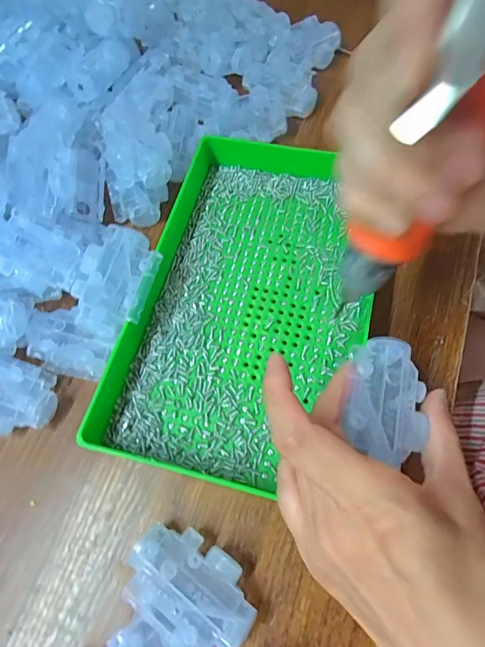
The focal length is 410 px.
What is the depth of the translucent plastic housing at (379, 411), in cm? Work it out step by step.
Opposite edges: (386, 336), (386, 464)
Real size ≈ 6.6 cm
Size in the image = 464 - 336 = 128 px
Distance from the camera = focal length * real size / size in the image = 410 * 6.6 / 128 = 21.1 cm
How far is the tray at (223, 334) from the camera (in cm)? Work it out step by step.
Opposite edges: (326, 150), (188, 476)
Real size ≈ 24.2 cm
Size in the image = sqrt((326 - 188)^2 + (476 - 150)^2) = 354 px
Distance from the camera = focal length * real size / size in the image = 410 * 24.2 / 354 = 28.0 cm
